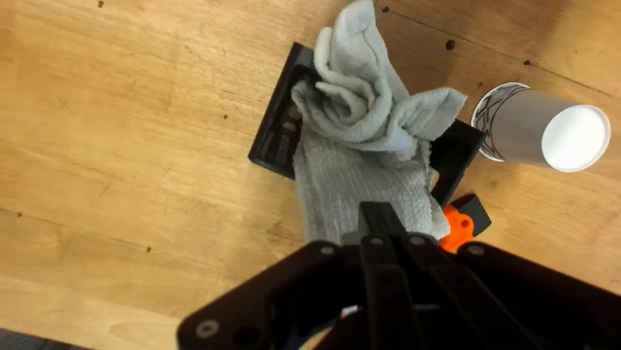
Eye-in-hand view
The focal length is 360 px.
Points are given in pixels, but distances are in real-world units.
How far does pixel [388, 40] sit from pixel [27, 120]? Roughly is fine. Answer in a sentence.
Pixel [388, 40] lies at a distance from pixel [27, 120] of about 354 mm.
Tell me the distance between the camera and pixel [109, 110]. Roughly is fine. Answer in a sentence.
From the lens, pixel [109, 110] is about 344 mm away.
Pixel [606, 120] or pixel [27, 120]: which one is nearer the camera? Answer in a sentence.
Of pixel [606, 120] and pixel [27, 120], the one in front from the camera's view is pixel [606, 120].
Now find how far pixel [168, 48] is from pixel [202, 82]. Roughly is fine. Answer in a sentence.
The estimated distance from pixel [168, 48] to pixel [202, 82] is 42 mm.
